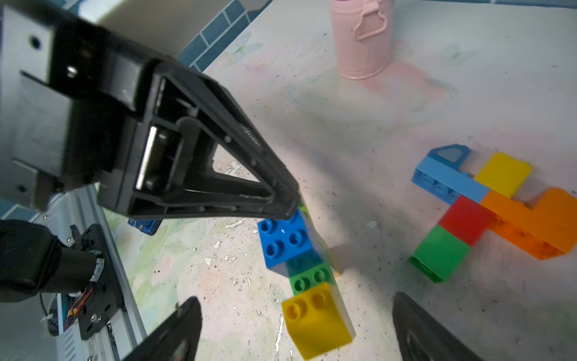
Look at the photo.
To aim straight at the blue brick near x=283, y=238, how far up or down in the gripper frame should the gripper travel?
0.6 cm up.
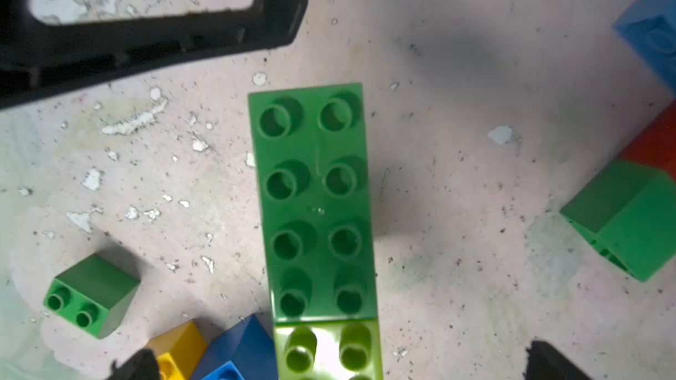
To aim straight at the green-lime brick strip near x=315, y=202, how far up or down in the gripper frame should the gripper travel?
2.9 cm up.
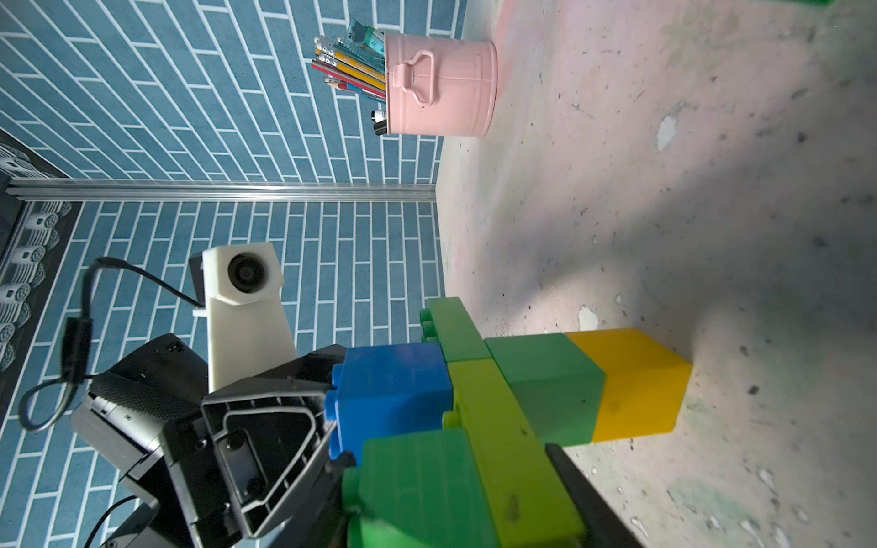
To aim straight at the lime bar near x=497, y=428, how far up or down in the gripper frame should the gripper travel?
1.7 cm up.
